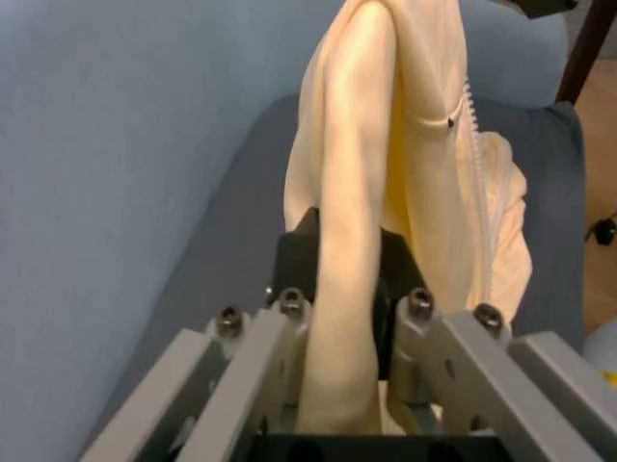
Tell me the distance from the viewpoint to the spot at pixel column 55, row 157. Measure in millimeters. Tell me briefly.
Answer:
Close to 382 millimeters.
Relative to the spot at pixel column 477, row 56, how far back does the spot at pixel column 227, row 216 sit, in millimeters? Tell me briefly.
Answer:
I'd say 97 millimeters.
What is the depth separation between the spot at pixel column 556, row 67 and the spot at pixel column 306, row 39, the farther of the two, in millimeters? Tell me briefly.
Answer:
I'd say 121 millimeters.
